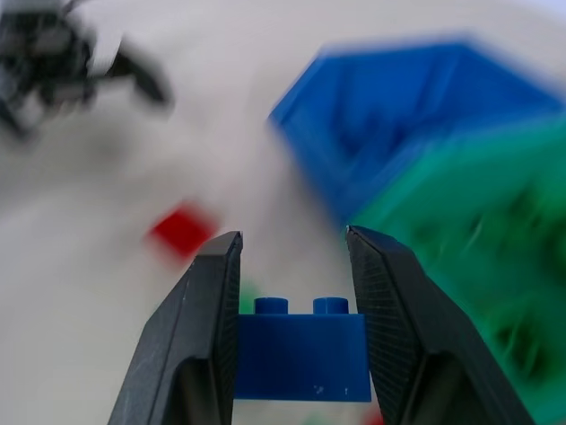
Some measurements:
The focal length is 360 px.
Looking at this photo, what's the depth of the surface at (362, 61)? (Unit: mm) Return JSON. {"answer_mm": 256}
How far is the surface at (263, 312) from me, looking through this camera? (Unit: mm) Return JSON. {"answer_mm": 90}
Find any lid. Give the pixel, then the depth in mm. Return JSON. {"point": null, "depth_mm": null}
